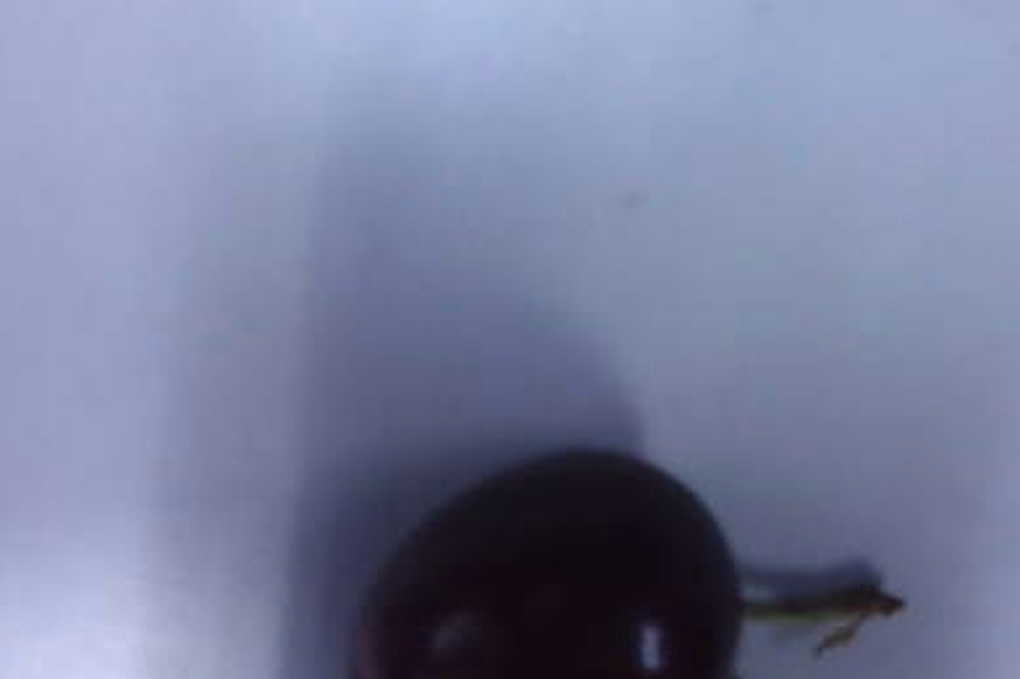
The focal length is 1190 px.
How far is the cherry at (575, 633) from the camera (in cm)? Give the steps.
Real span ≈ 2.6 cm
Opposite edges: (360, 633), (738, 633)
Span in the image = 738 - 360 = 378 px
Depth = focal length × real span / span in the image = 1190 × 2.6 / 378 = 8.2 cm
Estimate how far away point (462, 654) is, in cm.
7.9
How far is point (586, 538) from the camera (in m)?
0.083
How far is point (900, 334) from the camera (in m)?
0.101
